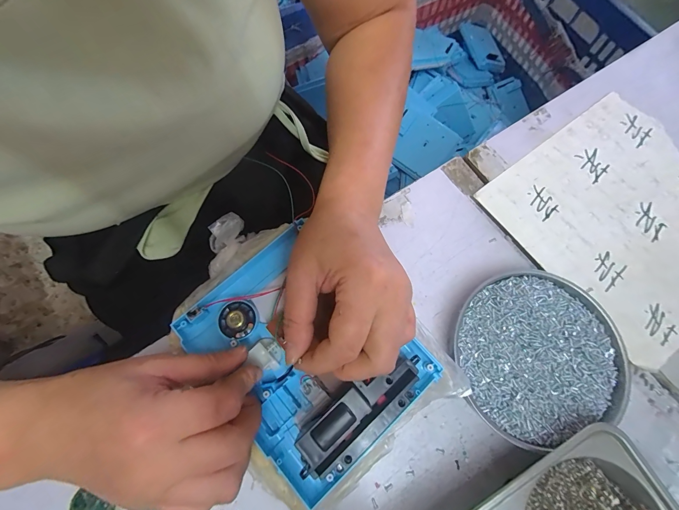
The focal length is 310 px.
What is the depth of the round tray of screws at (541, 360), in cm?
26.4
